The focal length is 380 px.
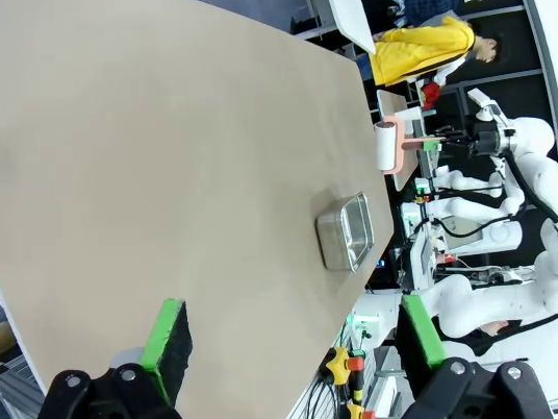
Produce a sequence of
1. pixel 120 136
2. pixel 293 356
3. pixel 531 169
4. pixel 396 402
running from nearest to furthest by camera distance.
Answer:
pixel 120 136
pixel 293 356
pixel 531 169
pixel 396 402

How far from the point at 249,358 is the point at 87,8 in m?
0.432

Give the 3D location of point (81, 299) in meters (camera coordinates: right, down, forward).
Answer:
(-0.156, 0.072, 0.267)

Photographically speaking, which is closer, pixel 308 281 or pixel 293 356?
pixel 293 356

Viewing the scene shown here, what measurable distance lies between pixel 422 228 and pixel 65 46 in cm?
250.0

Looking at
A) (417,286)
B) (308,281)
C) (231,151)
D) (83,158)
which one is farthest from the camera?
(417,286)

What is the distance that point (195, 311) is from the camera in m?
0.380

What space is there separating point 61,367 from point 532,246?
5.179 meters

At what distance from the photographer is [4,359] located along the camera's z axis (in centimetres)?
81.2

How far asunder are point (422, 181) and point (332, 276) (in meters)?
2.366

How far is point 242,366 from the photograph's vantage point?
0.434 meters

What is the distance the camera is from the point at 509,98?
147.35 inches

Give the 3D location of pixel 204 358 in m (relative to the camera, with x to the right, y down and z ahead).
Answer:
(-0.080, 0.158, 0.379)

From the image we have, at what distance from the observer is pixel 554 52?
308.7cm

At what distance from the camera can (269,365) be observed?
0.485m

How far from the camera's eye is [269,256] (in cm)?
52.4

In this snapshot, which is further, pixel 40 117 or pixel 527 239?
pixel 527 239

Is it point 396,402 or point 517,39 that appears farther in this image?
point 517,39

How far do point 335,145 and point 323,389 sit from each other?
2.064 ft

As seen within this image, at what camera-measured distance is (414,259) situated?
7.468ft

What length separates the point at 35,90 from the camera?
0.247 metres

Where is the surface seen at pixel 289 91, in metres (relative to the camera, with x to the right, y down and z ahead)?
(0.019, -0.214, 0.664)

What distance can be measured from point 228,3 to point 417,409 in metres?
2.649
